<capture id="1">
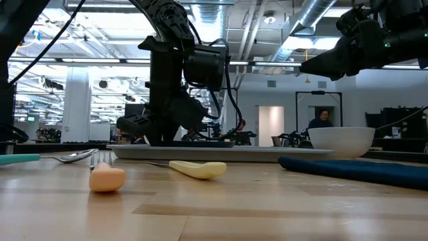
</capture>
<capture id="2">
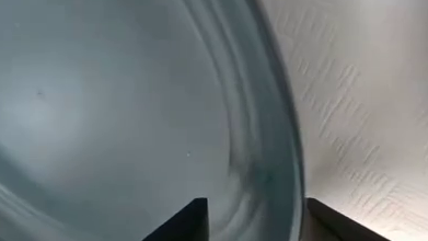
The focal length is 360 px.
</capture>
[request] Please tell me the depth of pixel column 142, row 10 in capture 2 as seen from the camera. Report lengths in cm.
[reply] Somewhere near 9.5 cm.
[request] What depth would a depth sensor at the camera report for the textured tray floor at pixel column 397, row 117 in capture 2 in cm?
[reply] Depth: 8.1 cm.
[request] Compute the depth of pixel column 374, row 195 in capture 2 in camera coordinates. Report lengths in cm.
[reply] 9.6 cm, roughly.
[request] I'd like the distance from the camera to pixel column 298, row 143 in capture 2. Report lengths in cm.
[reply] 9.5 cm or so.
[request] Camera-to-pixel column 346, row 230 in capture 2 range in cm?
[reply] About 7.9 cm from the camera.
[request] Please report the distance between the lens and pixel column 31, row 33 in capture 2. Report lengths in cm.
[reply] The depth is 11.7 cm.
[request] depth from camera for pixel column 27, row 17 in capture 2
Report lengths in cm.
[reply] Somewhere near 11.4 cm.
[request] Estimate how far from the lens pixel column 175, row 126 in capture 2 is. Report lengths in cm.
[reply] The depth is 11.3 cm.
